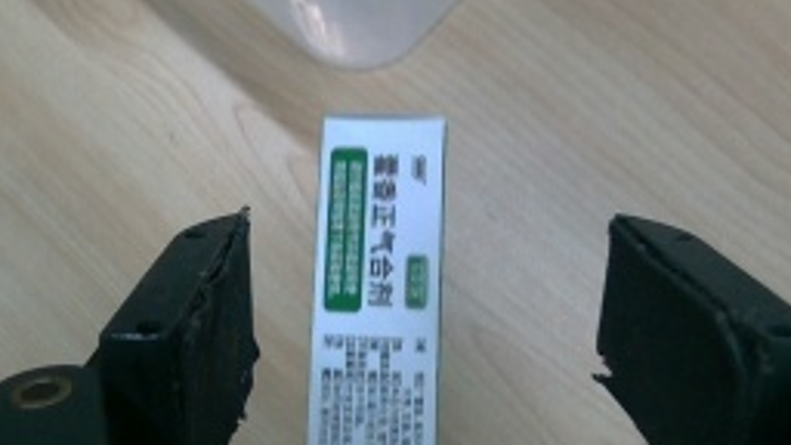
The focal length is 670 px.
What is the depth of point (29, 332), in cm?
23.5
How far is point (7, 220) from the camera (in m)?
0.242
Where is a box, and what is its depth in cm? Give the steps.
Pixel: (372, 397)
Edges: (314, 351), (437, 356)
Span in the image = sqrt((437 - 314)^2 + (356 - 351)^2) = 123 px
Physical span ≈ 2.6 cm
Depth = focal length * physical span / span in the image = 670 * 2.6 / 123 = 14.2 cm
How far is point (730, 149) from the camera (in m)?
0.240
